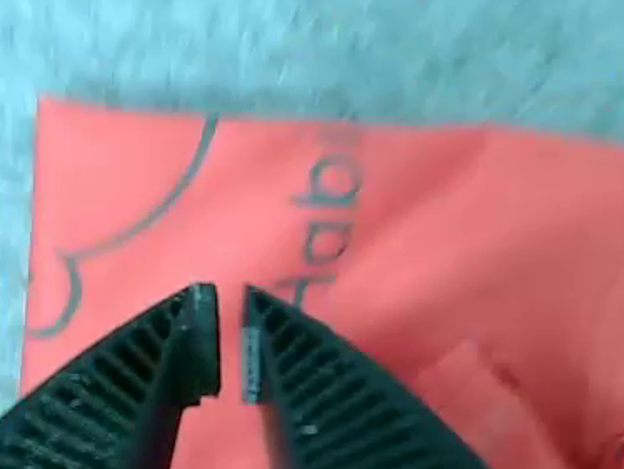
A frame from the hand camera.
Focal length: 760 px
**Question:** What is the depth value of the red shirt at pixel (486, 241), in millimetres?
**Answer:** Around 186 millimetres.

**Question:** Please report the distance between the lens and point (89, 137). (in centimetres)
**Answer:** Somewhere near 17.7 centimetres.

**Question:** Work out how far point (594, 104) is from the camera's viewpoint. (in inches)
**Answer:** 7.7 inches.

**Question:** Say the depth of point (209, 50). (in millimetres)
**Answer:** Approximately 177 millimetres.

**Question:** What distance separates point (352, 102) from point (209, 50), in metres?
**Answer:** That's roughly 0.037 metres.

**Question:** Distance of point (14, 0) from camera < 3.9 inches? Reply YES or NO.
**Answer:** NO.

